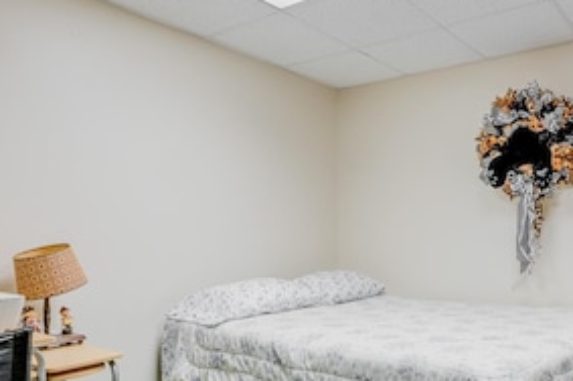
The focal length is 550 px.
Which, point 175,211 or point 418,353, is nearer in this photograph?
point 418,353

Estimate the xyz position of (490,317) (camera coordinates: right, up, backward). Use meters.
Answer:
(1.10, -0.68, -2.74)

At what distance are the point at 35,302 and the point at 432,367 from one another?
1.95 metres

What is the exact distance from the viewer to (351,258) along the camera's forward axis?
13.7ft

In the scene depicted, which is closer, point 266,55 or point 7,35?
point 7,35

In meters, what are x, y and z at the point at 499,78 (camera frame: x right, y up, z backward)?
(1.37, 0.72, -3.38)

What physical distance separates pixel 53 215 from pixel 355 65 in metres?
2.04

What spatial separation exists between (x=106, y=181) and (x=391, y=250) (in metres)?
1.91

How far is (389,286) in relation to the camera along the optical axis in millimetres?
3899

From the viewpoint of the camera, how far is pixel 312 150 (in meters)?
4.17

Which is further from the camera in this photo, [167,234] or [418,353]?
[167,234]

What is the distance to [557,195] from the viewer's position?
3.02 meters

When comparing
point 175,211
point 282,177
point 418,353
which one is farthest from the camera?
point 282,177

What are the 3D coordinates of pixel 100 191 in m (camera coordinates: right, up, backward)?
(-0.88, -0.02, -3.03)

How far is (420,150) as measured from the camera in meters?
3.79

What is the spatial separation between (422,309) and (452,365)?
4.45 ft

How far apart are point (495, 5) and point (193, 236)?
2081 millimetres

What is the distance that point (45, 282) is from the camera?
2.52 meters

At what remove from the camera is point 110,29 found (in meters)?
3.13

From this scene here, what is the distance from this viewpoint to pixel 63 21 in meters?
2.98

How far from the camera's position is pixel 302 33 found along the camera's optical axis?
330cm

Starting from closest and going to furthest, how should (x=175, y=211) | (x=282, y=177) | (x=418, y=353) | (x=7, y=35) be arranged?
1. (x=418, y=353)
2. (x=7, y=35)
3. (x=175, y=211)
4. (x=282, y=177)

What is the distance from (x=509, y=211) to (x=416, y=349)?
1573mm
